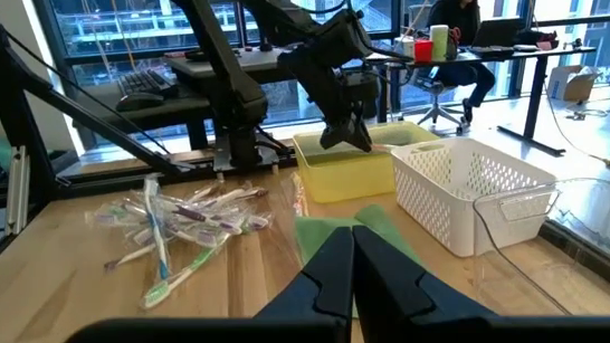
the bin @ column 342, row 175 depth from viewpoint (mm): 572
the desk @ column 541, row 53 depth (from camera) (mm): 2458
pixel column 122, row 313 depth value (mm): 395
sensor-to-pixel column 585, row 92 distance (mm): 3655
